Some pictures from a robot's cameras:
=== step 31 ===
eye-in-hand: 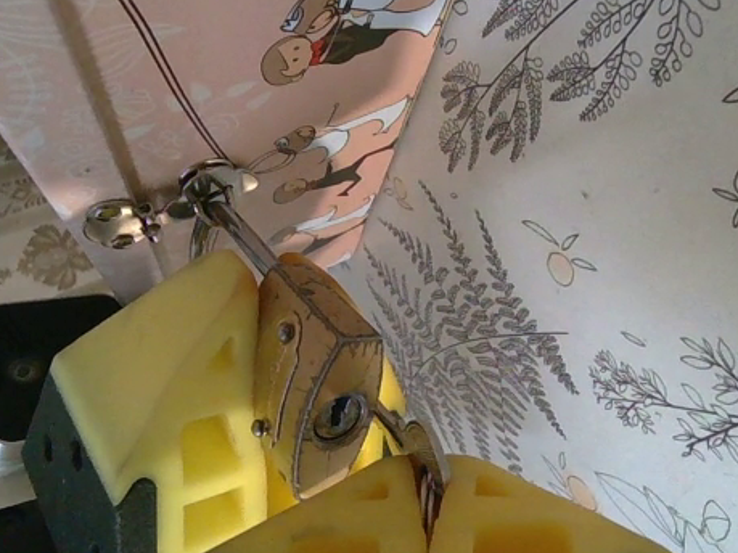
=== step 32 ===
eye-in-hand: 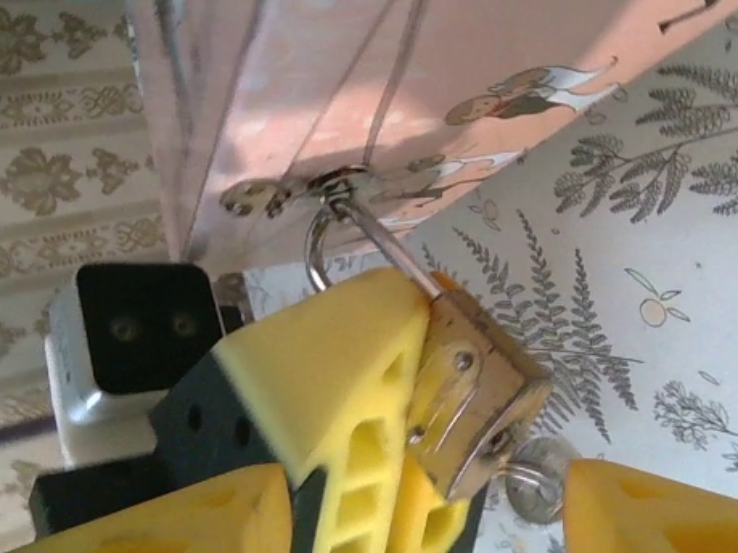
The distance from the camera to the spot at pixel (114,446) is 7 inches.
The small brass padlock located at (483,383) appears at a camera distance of 4 inches.
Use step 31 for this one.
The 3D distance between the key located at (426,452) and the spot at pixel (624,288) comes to 2 inches.
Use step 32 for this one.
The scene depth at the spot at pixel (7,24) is 25 inches.
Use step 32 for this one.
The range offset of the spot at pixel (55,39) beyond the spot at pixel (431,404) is 21 inches.
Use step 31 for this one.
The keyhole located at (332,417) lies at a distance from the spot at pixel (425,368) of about 6 inches.
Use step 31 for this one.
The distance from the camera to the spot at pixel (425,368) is 9 inches.
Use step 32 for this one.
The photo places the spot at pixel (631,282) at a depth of 7 inches.
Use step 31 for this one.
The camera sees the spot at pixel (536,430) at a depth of 7 inches.
